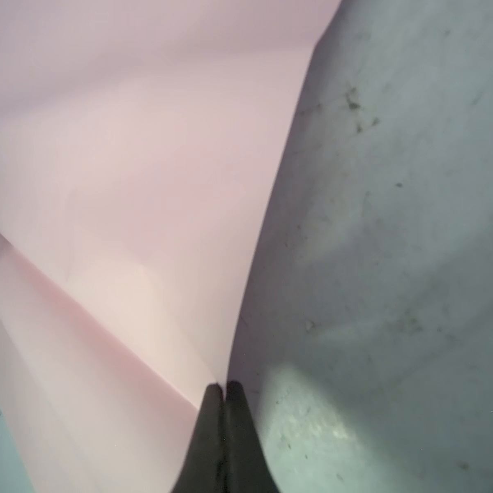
Is the gripper more to the left than the pink paper sheet at pixel (x=132, y=103) is?
Options: No | Yes
Answer: No
How much approach distance remains between the fingertips and the pink paper sheet at pixel (x=132, y=103)?
Options: 109 mm | 65 mm
Answer: 65 mm
To aim at the pink paper sheet at pixel (x=132, y=103), must I shift up or down in what my camera sees?
Options: down | up
Answer: up
